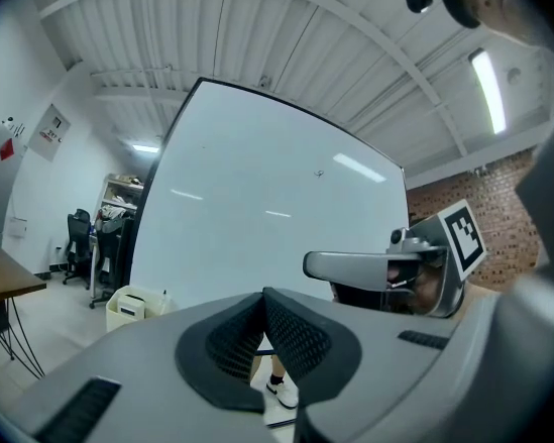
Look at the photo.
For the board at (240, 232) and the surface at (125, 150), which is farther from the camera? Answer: The surface at (125, 150).
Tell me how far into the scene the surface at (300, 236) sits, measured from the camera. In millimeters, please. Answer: 440mm.
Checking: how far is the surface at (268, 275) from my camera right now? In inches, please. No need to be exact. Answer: 15in.
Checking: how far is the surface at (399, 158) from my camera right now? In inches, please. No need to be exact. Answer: 83in.
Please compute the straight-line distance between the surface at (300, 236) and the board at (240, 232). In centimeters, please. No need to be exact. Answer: 17cm.
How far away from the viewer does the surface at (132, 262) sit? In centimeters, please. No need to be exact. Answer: 26cm.
